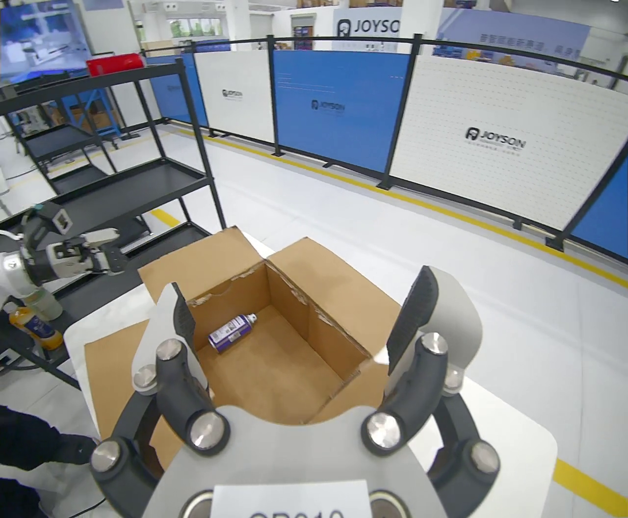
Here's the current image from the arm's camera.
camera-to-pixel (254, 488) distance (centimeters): 5.2
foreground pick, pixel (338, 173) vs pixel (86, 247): pixel (86, 247)
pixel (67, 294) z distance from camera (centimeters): 89.8
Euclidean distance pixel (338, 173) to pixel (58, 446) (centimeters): 270.8
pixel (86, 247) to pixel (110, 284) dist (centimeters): 72.2
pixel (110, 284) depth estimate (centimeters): 96.5
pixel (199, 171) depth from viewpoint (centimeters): 87.1
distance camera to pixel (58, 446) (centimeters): 78.6
